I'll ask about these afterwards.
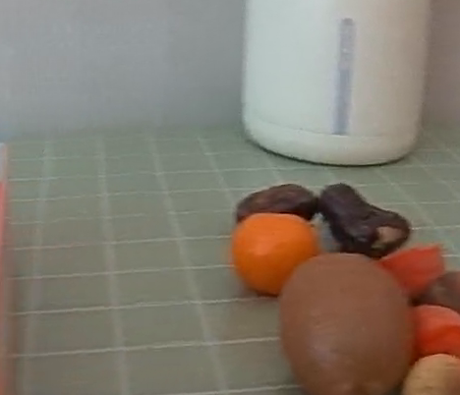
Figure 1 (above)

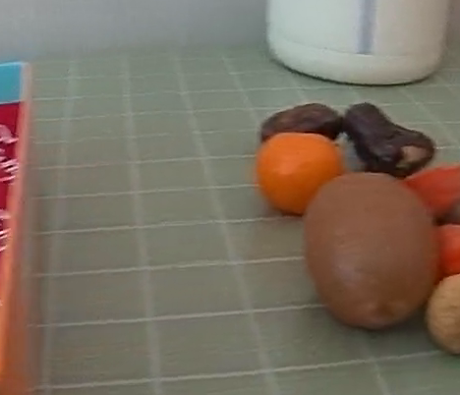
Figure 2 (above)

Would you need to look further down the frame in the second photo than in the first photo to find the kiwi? no
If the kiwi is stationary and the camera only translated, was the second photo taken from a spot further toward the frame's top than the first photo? no
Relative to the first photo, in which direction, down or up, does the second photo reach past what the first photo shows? down
